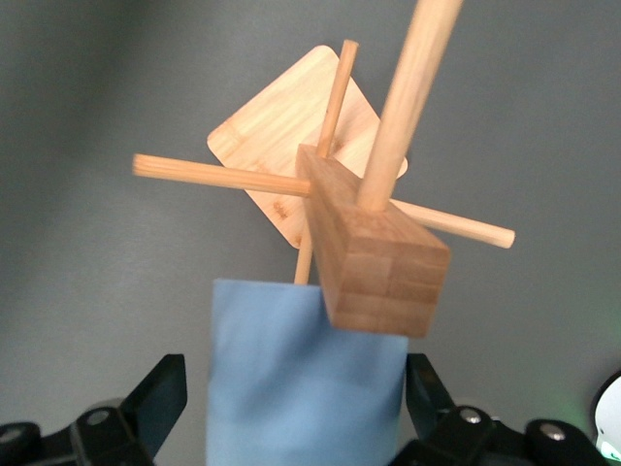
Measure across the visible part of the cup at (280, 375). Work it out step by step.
Physical span: about 7.4 cm
Opposite edges: (209, 372), (403, 381)
Span in the image = sqrt((403 - 209)^2 + (381 - 372)^2) = 194 px
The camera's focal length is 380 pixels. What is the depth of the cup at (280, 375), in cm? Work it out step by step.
Distance from the camera = focal length * physical span / span in the image = 380 * 7.4 / 194 = 14.5 cm
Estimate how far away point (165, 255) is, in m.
0.439
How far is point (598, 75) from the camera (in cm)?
41.1
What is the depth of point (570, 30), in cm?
39.6
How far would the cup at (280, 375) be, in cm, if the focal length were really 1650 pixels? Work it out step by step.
Distance from the camera = focal length * physical span / span in the image = 1650 * 7.4 / 194 = 62.9 cm
